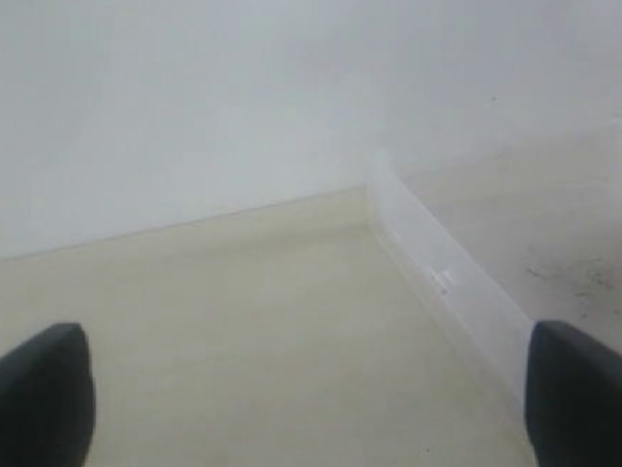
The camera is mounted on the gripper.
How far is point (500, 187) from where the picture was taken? about 24.3 in
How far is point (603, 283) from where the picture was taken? about 19.1 in
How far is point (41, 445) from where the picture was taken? about 4.1 in
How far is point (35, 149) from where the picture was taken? about 22.6 in
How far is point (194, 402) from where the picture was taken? about 16.9 in
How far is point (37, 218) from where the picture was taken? about 23.7 in
